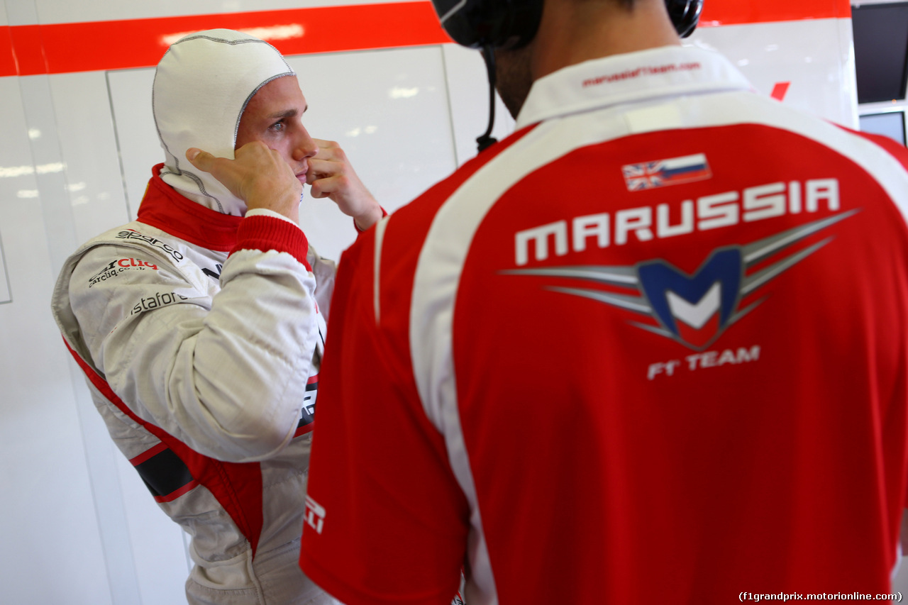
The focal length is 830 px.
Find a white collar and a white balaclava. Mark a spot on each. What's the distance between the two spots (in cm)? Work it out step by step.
White collar: pixel (628, 81), depth ≈ 67.7 cm
White balaclava: pixel (208, 106), depth ≈ 117.1 cm
Gap across the image ≈ 49.7 cm
Depth gap = 117.1 - 67.7 = 49.4 cm
Distance = √(gap across the image² + depth gap²) = √(49.7² + 49.4²) = 70.1 cm
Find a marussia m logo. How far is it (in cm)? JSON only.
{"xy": [696, 291], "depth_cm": 65.3}
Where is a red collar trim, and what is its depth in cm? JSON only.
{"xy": [186, 216], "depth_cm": 117.3}
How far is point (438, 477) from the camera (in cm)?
71.3
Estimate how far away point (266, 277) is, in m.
0.952
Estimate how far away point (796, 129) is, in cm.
67.6
